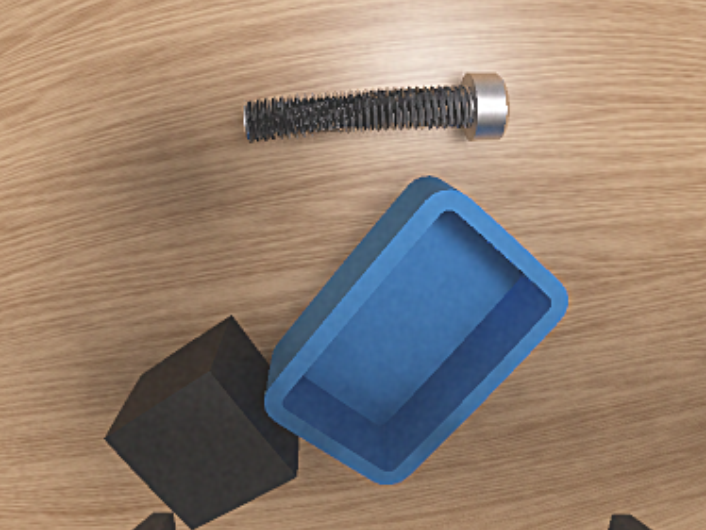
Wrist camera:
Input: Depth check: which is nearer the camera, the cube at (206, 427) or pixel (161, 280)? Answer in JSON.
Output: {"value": "cube at (206, 427)"}
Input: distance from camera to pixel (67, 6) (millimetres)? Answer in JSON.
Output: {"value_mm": 181}
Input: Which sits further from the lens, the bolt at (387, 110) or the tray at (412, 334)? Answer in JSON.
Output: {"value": "tray"}
